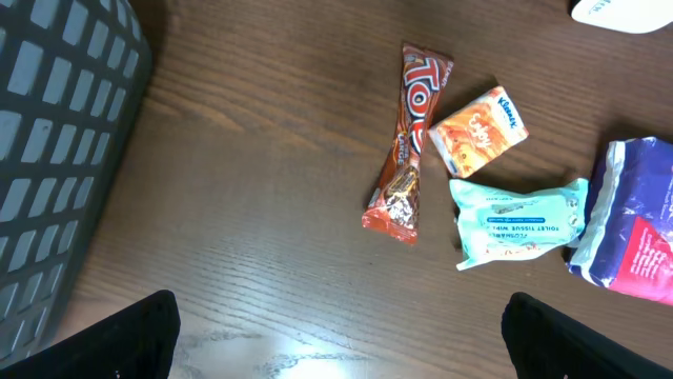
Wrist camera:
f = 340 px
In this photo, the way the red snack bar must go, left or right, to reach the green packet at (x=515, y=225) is right.
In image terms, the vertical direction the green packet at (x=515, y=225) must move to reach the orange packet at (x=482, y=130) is up.
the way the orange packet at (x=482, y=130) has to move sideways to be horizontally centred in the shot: left.
